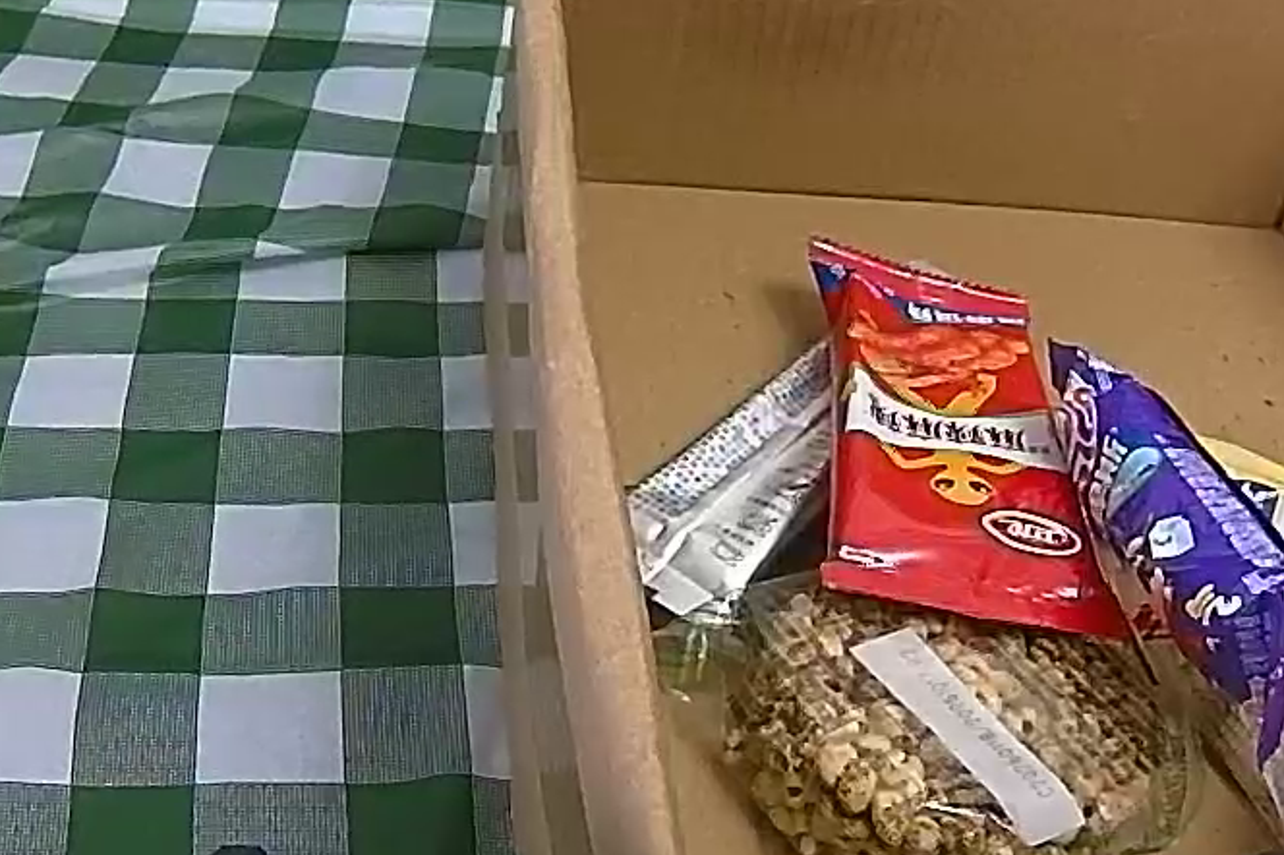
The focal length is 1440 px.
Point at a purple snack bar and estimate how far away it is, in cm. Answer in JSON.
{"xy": [1168, 521], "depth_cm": 28.4}
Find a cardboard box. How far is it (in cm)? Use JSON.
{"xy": [1254, 180], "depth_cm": 47.1}
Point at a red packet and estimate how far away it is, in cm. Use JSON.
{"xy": [954, 503], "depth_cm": 30.8}
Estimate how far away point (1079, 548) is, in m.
0.302
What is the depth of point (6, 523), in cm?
33.3
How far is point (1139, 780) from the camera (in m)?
0.265
